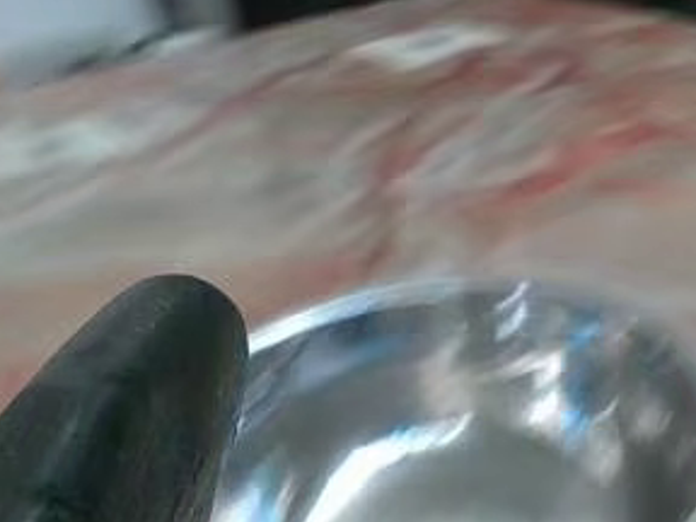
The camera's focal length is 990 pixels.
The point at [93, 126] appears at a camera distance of 72cm.
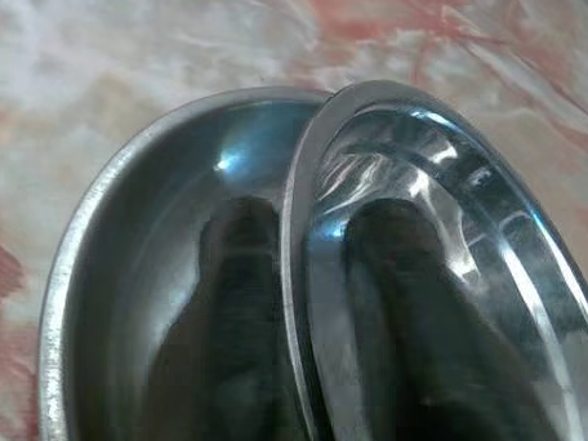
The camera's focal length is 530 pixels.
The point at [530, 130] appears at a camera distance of 32cm.
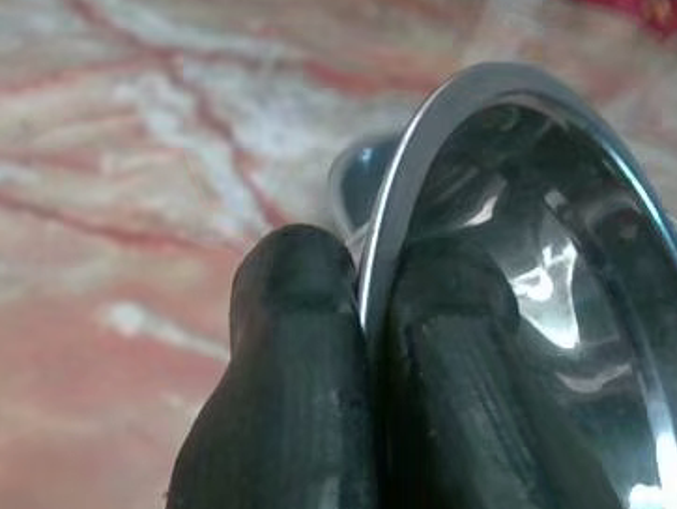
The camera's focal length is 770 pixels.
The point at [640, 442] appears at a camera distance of 19cm.
